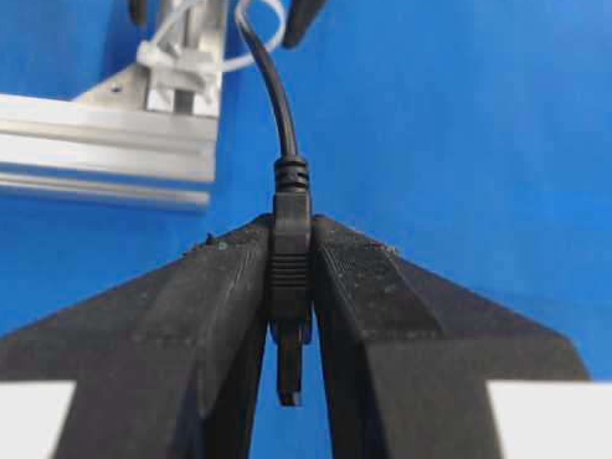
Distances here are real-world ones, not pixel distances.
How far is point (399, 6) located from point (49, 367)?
359 millimetres

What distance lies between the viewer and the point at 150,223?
0.32 meters

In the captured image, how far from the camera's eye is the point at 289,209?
0.504 ft

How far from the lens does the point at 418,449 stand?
6.2 cm

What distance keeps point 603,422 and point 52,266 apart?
0.27m

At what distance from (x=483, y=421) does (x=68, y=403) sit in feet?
0.11

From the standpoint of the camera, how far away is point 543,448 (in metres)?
0.06

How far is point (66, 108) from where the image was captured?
302 millimetres

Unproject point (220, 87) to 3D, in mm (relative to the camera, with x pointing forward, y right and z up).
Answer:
(324, -35, 59)

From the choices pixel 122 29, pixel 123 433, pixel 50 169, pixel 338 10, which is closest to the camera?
pixel 123 433

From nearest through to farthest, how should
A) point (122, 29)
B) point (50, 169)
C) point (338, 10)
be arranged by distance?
point (50, 169) < point (122, 29) < point (338, 10)

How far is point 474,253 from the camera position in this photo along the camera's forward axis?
0.35 m

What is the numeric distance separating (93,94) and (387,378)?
10.68 inches

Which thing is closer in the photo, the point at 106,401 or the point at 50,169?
the point at 106,401

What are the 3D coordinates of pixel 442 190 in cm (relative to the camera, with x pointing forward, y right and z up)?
(35.8, 6.1, 1.8)

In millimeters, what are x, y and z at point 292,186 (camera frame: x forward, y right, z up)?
(164, -3, 9)

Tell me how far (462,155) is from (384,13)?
0.09 m

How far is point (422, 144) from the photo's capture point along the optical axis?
1.202 feet

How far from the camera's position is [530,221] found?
36.0cm

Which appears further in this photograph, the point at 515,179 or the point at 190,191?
the point at 515,179

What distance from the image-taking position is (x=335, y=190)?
34.6cm

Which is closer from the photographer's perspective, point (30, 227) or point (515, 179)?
point (30, 227)

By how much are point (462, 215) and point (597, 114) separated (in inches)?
3.95
